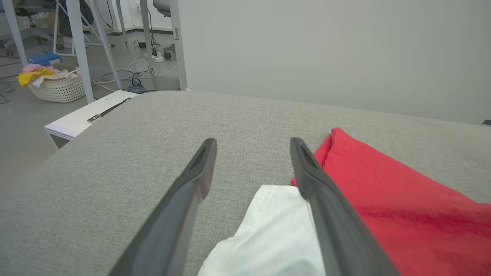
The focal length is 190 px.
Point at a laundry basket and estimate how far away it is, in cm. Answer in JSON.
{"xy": [58, 90], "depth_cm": 99.9}
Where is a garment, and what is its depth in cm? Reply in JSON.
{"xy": [428, 224], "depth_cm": 19.3}
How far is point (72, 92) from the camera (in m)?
1.042
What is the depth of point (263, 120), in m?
0.356
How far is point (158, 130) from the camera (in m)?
0.321
